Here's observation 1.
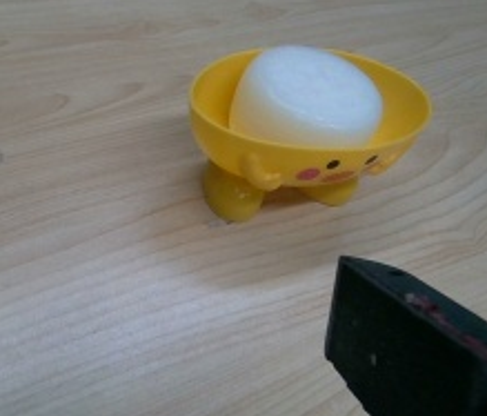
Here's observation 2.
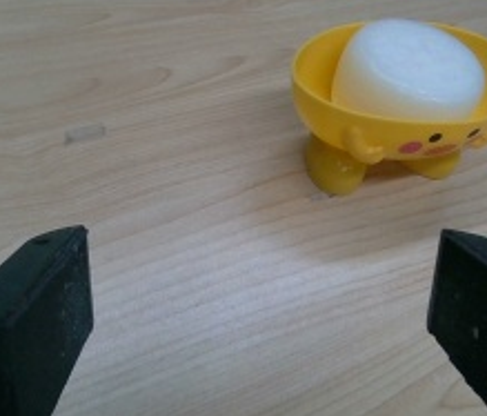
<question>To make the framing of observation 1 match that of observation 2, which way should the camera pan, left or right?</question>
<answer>left</answer>
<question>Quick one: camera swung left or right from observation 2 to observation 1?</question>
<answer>right</answer>
